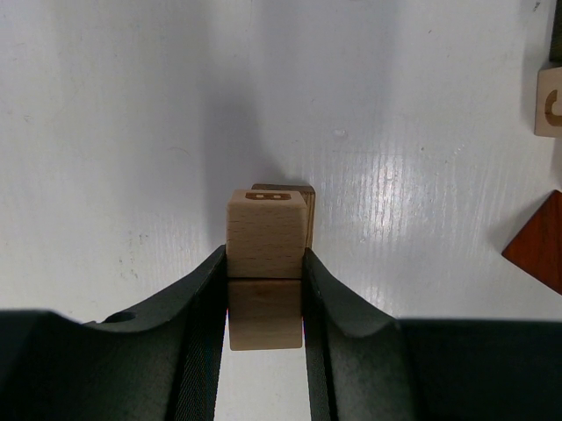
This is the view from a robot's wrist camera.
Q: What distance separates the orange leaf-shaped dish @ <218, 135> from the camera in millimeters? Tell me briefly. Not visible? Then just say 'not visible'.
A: not visible
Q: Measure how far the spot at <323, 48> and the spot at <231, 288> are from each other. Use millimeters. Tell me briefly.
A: That's roughly 110 mm.
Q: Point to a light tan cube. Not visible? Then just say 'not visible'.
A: <266, 237>
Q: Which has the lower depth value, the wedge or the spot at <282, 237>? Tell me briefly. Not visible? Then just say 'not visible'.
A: The spot at <282, 237>, I think.
